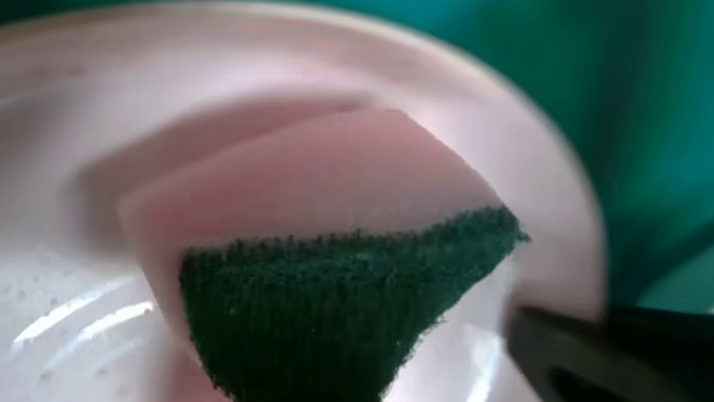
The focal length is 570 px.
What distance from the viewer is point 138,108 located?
0.291 feet

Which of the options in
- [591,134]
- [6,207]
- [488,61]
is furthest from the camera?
[591,134]

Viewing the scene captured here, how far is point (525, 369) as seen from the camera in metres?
0.14

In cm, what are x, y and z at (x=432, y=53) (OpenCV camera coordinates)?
(1.4, -2.8, 10.7)

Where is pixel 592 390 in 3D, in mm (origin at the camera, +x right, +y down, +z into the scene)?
(52, 42, 131)

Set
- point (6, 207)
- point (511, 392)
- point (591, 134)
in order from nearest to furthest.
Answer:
point (6, 207) < point (591, 134) < point (511, 392)

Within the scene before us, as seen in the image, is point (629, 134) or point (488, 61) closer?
point (488, 61)

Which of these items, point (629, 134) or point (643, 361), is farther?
point (629, 134)

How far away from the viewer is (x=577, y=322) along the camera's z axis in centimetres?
13.3

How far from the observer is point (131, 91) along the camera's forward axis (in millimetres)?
87

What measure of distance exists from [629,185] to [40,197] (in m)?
0.14

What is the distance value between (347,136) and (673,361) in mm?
75

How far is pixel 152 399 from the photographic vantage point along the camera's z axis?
0.12 meters

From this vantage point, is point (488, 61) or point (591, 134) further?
point (591, 134)

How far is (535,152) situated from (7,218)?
4.20 inches

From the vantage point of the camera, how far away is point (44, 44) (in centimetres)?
7.7

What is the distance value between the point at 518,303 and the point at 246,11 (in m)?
0.10

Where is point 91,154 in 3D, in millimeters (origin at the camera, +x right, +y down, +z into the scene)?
(-44, -8, 89)

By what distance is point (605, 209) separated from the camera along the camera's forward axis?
0.15 metres

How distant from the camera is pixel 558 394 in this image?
13.4cm

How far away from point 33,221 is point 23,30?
32 millimetres

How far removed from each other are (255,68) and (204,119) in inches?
0.48

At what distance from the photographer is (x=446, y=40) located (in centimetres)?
10.7
